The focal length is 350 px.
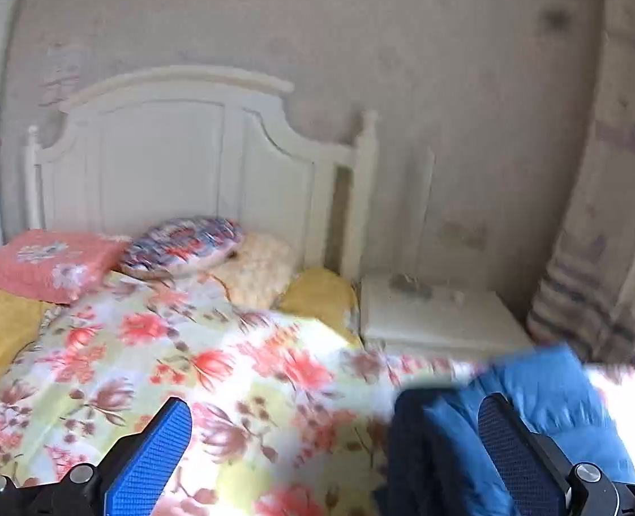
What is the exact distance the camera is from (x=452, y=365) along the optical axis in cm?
49.9

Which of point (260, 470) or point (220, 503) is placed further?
point (260, 470)

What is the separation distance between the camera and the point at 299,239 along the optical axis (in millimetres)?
1168

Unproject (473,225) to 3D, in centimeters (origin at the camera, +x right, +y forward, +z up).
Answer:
(53.5, 112.2, 12.5)

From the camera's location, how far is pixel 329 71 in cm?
101.7

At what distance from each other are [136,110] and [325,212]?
2.564 feet

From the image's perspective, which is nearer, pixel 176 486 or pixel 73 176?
pixel 176 486

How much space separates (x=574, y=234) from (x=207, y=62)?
1291mm

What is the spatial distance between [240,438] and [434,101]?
3.560 ft

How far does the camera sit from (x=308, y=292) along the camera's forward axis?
3.340 feet

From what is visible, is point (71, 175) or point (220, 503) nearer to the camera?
point (220, 503)

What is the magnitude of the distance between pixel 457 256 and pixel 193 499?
3.706 feet

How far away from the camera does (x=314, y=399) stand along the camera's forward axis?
406 millimetres

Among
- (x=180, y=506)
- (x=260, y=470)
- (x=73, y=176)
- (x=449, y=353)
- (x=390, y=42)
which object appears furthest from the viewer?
(x=73, y=176)

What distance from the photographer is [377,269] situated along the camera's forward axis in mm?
1206

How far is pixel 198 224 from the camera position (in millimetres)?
1035

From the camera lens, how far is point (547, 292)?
2.958 feet

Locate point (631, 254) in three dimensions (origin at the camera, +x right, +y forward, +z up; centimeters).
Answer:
(81.8, 64.4, 4.5)

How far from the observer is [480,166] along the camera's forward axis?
41.66 inches

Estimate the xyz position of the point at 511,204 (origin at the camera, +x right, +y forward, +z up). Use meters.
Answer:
(0.669, 1.082, 0.204)

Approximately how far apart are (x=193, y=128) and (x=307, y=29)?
19.59 inches

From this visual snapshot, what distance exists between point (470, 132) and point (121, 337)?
3.645 ft

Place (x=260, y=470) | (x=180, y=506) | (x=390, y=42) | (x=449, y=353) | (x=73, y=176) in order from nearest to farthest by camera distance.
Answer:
(x=180, y=506), (x=260, y=470), (x=449, y=353), (x=390, y=42), (x=73, y=176)
